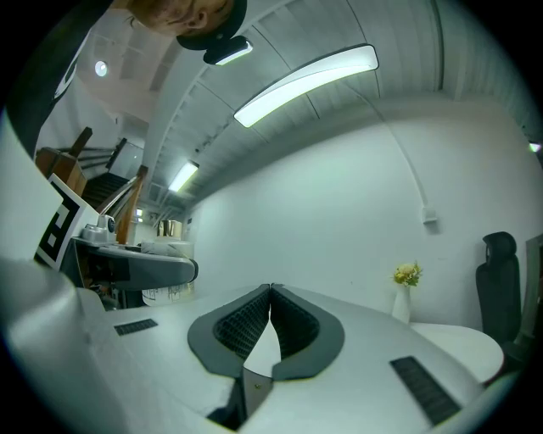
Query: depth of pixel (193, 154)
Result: 180.8 cm
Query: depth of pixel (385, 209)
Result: 66.4 cm
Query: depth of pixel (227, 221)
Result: 167.8 cm
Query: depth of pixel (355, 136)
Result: 91.3 cm
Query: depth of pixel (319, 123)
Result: 119.5 cm
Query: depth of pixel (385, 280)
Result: 55.7 cm
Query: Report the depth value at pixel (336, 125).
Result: 105.8 cm
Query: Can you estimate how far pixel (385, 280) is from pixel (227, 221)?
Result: 171.5 cm
